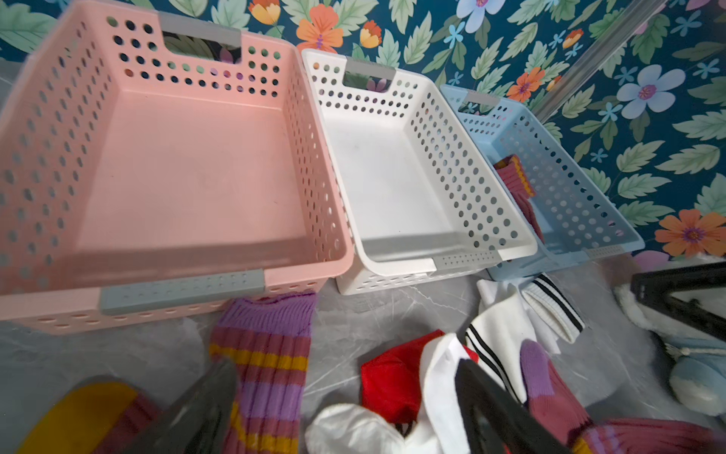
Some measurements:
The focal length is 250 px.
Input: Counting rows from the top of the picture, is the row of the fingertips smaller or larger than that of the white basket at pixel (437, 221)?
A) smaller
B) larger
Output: B) larger
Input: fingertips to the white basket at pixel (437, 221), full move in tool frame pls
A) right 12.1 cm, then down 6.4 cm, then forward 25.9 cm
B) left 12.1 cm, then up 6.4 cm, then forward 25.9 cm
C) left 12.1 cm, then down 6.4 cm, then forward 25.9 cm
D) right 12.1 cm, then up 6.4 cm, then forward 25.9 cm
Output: A) right 12.1 cm, then down 6.4 cm, then forward 25.9 cm
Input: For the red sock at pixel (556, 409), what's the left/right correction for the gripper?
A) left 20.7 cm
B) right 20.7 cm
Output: B) right 20.7 cm
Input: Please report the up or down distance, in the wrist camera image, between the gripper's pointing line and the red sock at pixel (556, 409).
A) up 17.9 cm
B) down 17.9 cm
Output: B) down 17.9 cm
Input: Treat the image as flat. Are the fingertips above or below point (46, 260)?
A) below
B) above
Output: A) below
